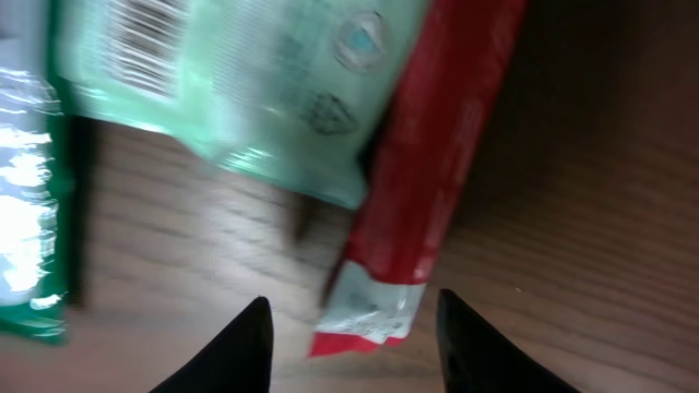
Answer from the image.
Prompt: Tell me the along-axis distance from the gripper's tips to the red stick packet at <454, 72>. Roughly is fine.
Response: 2 centimetres

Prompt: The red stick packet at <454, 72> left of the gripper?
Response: no

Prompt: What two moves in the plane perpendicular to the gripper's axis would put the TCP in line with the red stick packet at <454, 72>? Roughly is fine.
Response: right 3 centimetres, then up 6 centimetres

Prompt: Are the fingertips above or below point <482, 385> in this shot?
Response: above

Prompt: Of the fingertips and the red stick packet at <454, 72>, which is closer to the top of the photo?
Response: the red stick packet at <454, 72>

